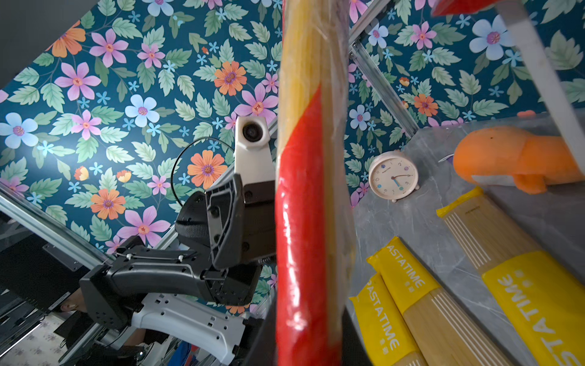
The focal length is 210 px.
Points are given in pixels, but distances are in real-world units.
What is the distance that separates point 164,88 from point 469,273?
852 mm

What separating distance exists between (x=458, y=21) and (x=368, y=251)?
1.769ft

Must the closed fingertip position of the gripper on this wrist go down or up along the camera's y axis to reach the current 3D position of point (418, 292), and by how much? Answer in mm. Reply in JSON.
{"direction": "down", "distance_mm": 134}

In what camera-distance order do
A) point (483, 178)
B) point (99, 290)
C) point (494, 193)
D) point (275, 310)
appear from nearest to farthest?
point (275, 310) → point (99, 290) → point (483, 178) → point (494, 193)

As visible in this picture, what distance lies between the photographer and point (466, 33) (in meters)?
0.46

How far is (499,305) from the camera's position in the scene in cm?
28.5

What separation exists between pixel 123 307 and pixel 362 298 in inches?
17.19

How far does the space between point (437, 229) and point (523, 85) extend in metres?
0.35

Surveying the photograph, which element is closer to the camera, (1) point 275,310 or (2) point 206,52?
(1) point 275,310

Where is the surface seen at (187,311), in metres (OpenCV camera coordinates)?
(-0.225, 0.239, 0.387)

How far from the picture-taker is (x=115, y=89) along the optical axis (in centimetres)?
58.9

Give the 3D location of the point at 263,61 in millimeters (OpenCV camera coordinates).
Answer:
(-141, -355, 675)

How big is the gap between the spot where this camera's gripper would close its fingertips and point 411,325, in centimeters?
33.4

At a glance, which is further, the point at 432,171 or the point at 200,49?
the point at 200,49

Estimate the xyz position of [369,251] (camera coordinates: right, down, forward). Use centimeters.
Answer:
(16.4, 18.2, 53.4)

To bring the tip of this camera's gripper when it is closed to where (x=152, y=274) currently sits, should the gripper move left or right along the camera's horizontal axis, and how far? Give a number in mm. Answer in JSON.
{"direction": "left", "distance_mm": 232}

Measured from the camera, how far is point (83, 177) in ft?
1.94

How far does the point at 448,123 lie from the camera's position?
0.68 m

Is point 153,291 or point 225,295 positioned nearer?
point 225,295

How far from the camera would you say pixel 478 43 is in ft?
1.49

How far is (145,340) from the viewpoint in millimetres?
1044

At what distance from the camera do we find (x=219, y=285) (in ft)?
0.94

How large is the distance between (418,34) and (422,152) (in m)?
0.31

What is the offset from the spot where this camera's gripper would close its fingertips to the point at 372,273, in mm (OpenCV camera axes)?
(156, 162, 386)

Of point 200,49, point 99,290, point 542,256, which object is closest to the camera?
point 542,256

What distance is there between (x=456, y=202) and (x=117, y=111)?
90.3cm

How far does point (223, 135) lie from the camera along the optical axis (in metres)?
0.67
